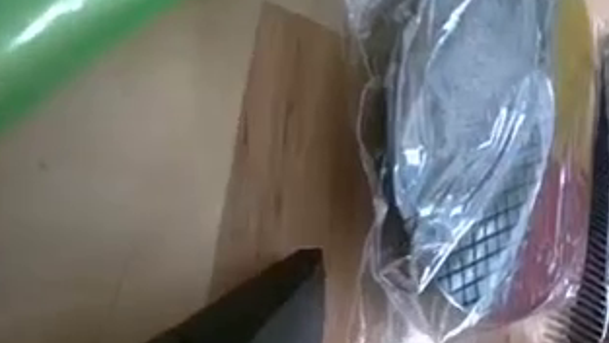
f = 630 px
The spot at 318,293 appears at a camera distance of 9.9 cm.
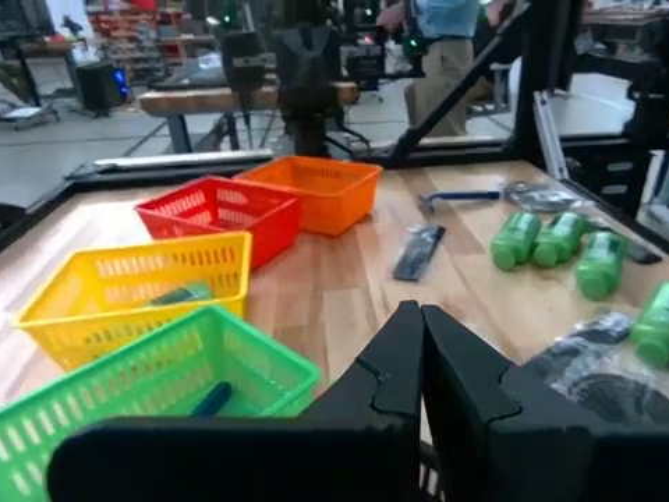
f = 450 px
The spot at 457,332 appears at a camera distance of 8.5 cm.
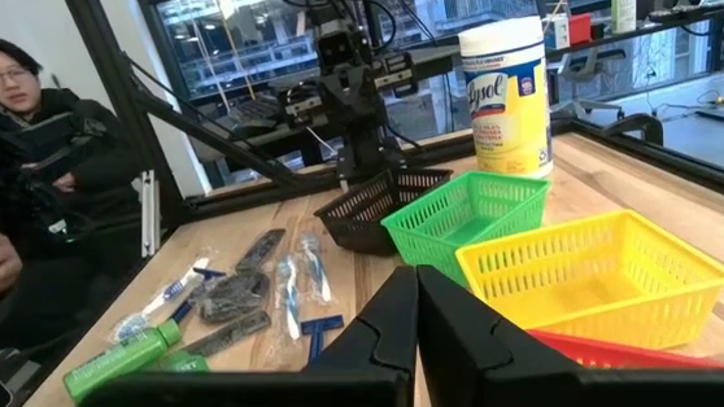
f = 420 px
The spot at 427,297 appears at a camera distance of 8.4 cm.
